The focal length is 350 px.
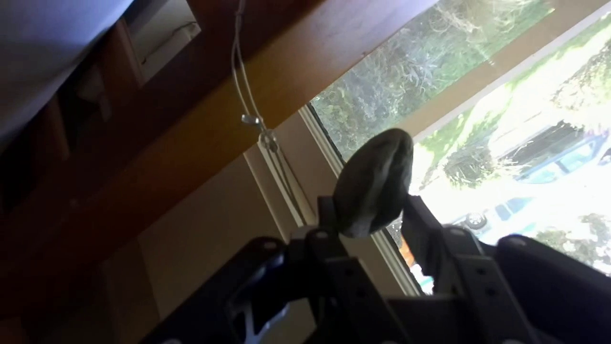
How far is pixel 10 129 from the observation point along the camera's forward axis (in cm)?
28.8

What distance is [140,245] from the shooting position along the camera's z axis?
36.2 centimetres

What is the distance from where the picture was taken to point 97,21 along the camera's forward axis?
0.831 feet

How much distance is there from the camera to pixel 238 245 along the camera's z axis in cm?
31.2

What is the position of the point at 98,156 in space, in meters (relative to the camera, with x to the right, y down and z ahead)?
(-0.132, -0.011, 0.220)

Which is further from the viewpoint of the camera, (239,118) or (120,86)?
(120,86)

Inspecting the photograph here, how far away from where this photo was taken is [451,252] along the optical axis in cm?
11.0

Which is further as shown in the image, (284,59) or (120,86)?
(120,86)

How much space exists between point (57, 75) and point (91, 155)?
0.321 feet

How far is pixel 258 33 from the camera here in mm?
187

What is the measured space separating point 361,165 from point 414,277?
21.1 cm

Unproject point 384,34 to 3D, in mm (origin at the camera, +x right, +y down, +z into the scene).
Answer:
(47, -86, 214)

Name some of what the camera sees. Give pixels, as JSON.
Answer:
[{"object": "thin blind cord", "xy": [243, 86]}]

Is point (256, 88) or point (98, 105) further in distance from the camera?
point (98, 105)

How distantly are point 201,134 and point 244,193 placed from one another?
118mm

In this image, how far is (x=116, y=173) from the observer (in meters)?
0.207

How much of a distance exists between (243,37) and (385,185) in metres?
0.113

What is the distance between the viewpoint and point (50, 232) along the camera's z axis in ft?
0.741
